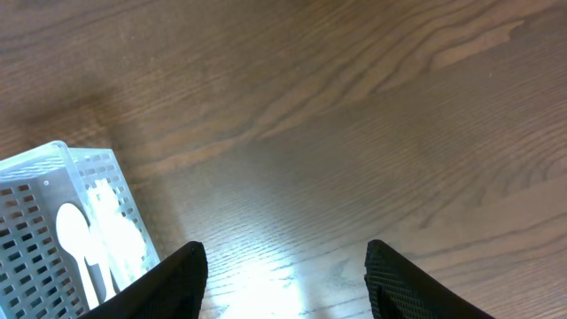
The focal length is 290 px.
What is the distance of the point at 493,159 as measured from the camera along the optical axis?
1.159 feet

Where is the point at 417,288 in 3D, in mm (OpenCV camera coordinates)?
(30, 29, 62)

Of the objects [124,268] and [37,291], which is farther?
[37,291]

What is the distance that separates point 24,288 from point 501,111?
57.1cm

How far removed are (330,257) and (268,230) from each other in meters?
0.084

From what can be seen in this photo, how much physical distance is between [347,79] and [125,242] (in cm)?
31.1

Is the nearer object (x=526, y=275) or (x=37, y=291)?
(x=37, y=291)

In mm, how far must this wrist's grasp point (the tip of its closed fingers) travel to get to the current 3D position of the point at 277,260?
282

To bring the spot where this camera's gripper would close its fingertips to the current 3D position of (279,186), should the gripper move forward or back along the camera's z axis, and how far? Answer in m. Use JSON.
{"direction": "forward", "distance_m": 0.258}

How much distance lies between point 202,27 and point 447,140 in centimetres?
32.5

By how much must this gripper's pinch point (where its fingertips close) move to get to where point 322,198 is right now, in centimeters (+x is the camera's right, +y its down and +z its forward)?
(5.2, 1.4, 26.0)

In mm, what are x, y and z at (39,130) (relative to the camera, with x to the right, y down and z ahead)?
(-292, -33, 345)

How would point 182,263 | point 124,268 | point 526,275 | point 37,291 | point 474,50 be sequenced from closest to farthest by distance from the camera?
point 182,263
point 124,268
point 37,291
point 474,50
point 526,275

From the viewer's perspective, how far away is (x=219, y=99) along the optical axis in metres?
0.344

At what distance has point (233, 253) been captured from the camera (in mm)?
359

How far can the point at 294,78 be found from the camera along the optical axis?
1.124 ft

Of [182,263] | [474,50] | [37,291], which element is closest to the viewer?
[182,263]

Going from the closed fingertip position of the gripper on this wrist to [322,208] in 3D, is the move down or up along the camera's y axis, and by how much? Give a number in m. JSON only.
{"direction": "down", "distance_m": 0.028}

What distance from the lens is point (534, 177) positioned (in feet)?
1.167

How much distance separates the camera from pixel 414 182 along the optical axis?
354 mm

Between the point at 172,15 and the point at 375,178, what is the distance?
12.24 inches

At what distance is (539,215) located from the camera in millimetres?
360

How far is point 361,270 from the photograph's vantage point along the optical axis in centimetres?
36.3

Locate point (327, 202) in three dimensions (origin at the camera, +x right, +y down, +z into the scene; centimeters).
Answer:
(5.7, 5.5, 35.5)

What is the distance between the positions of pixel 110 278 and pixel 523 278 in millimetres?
524

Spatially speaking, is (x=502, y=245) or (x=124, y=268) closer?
(x=124, y=268)

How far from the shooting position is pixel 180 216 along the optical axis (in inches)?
13.96
